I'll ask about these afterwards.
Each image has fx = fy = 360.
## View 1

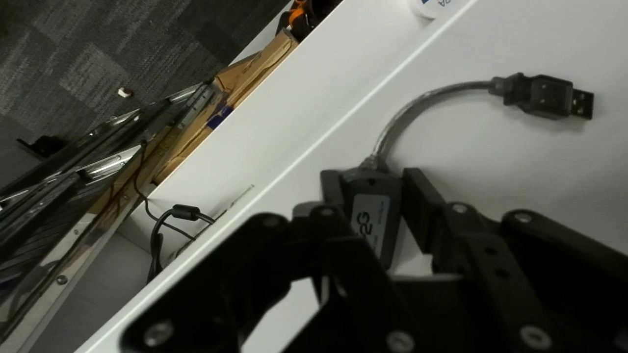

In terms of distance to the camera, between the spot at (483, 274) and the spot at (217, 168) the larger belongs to the spot at (217, 168).
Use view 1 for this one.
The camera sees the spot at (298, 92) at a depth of 19.1 inches.
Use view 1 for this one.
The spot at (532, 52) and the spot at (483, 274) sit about 4.8 inches from each other.
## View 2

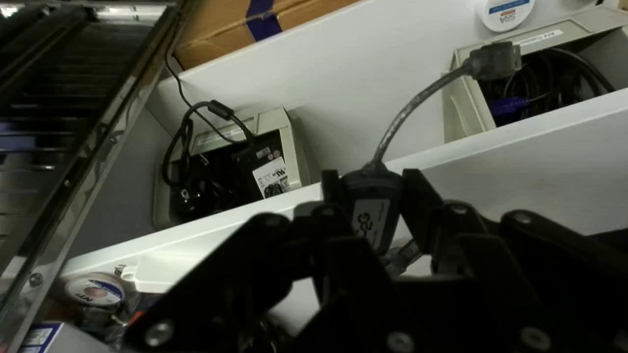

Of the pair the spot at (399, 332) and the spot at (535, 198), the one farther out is the spot at (535, 198).
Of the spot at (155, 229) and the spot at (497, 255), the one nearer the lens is the spot at (497, 255).
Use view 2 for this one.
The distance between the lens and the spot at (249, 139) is 21.2 inches.
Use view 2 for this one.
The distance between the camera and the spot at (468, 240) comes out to 4.0 inches.
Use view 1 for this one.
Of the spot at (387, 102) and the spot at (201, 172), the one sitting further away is the spot at (201, 172).
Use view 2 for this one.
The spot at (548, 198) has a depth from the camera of 11.5 inches.
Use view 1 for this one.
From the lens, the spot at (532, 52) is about 6.3 inches away.
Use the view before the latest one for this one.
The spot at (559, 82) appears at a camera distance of 6.2 inches.
